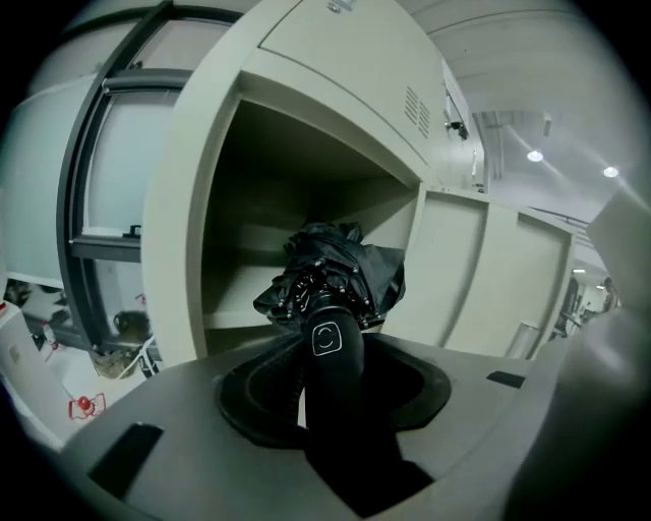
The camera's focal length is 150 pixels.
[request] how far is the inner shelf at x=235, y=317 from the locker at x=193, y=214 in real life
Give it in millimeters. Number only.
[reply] 125
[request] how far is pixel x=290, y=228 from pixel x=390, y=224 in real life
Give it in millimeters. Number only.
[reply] 345
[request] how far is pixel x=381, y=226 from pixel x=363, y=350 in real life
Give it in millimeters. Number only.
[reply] 244
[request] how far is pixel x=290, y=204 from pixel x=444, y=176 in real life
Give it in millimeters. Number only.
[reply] 428
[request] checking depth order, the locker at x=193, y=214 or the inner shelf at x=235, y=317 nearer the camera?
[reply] locker
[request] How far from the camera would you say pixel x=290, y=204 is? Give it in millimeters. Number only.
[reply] 483
